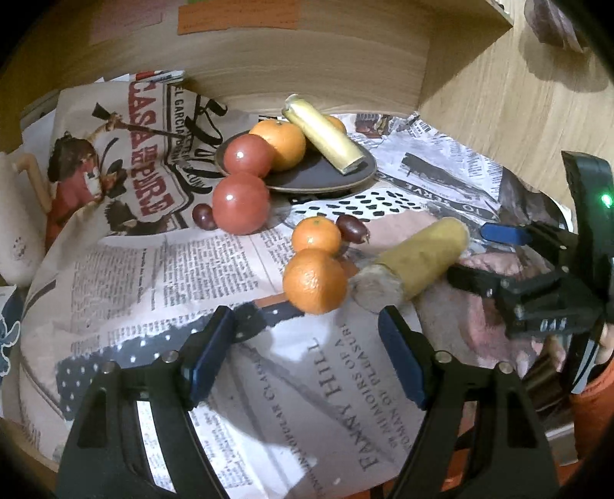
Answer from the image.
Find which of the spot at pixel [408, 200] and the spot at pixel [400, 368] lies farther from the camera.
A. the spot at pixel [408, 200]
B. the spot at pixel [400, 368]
A
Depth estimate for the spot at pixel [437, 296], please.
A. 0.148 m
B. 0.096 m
A
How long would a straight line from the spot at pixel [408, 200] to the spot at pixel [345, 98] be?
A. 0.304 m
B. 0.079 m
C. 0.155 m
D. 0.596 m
A
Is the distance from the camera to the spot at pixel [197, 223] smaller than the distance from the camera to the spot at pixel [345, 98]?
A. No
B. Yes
B
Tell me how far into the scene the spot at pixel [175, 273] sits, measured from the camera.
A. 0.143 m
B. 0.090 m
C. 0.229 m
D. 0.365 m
A
